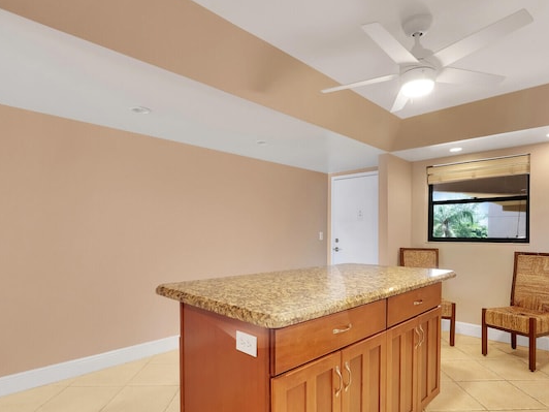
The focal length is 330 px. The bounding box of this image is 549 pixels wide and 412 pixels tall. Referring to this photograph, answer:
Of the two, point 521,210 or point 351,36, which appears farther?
point 521,210

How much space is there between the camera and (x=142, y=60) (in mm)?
1795

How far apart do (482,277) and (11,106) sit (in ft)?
15.2

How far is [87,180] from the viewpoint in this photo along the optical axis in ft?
9.55

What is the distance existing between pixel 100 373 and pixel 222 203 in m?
1.95

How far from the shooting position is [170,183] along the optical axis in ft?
11.3

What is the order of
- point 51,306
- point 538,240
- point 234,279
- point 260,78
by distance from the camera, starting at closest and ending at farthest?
point 234,279
point 260,78
point 51,306
point 538,240

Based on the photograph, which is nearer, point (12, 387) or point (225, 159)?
point (12, 387)

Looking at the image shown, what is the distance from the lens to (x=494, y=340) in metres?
3.45

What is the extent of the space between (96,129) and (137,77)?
1.21 metres

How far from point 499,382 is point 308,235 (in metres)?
2.82

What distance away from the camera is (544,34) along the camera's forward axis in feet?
6.50

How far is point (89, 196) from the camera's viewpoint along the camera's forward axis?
9.58ft

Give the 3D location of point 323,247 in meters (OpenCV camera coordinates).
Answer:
(0.77, 0.64, 5.08)

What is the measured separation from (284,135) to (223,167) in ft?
3.45

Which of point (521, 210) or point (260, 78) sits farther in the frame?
point (521, 210)

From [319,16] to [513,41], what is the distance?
1295mm

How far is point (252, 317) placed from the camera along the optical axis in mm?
1139

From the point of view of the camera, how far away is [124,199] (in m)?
3.13

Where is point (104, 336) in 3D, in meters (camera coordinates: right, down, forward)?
(-1.47, 1.14, 2.95)

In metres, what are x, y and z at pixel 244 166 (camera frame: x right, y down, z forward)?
(-0.36, -0.47, 4.06)

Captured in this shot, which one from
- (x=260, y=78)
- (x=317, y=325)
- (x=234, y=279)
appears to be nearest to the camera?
(x=317, y=325)

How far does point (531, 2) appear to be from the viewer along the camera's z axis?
67.6 inches
